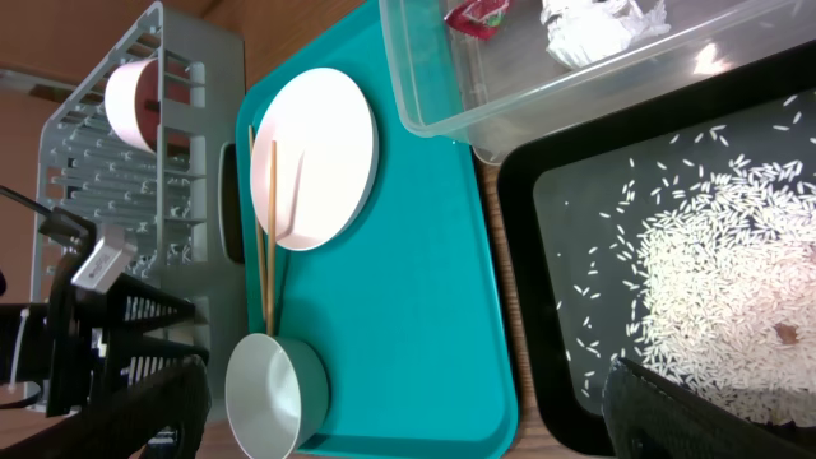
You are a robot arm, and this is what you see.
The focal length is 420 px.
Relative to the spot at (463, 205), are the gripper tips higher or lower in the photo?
In the photo, the gripper tips appear lower than the spot at (463, 205).
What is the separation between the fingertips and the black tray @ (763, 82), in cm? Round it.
Approximately 24cm.
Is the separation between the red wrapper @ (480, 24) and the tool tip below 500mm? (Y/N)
Y
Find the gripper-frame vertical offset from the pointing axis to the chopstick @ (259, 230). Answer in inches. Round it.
Move the gripper 5in down.
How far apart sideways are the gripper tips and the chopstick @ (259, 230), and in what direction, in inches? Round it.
Looks like 7in left.
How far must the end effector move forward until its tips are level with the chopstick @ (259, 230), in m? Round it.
Roughly 0.36m.
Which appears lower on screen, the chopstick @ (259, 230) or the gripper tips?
In the picture, the gripper tips appear lower than the chopstick @ (259, 230).
